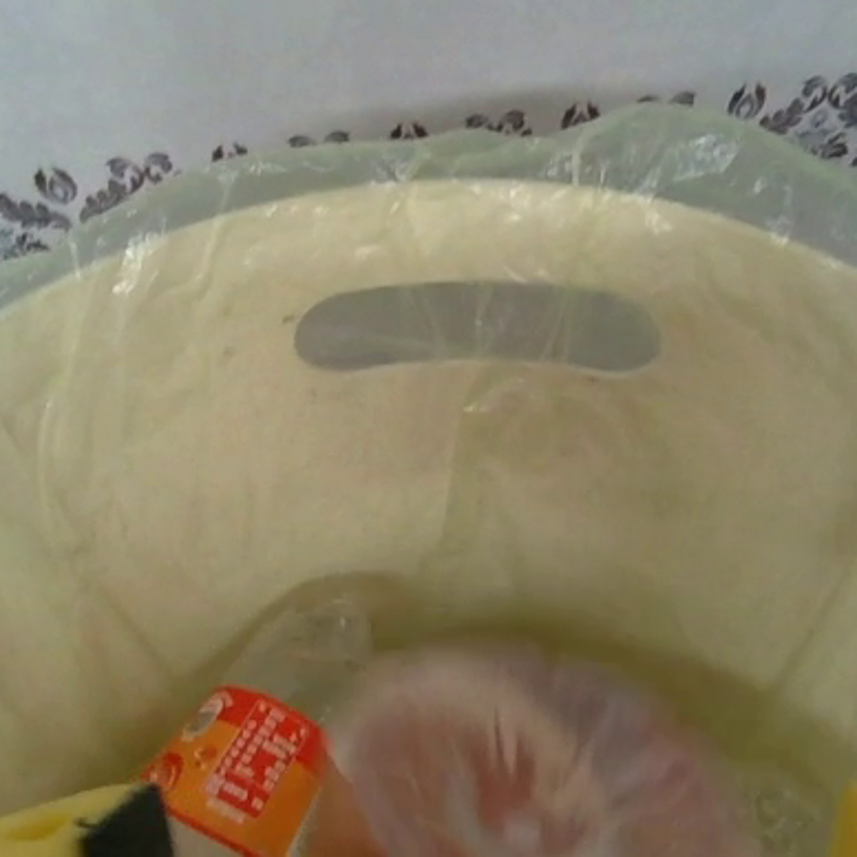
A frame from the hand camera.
Does the bottle located at 237,776 need to move down or up in the image so that it reaches the bin located at 718,411?
Answer: up
Using the bin located at 718,411 as the anchor, say whether the bottle located at 237,776 is right or left of it in the image.
Answer: left
fingertips past the bin located at 718,411 after moving the gripper 10 cm forward?
Answer: no
Would going 8.6 cm forward leave the gripper's fingertips short of the bottle located at 237,776?
Answer: yes
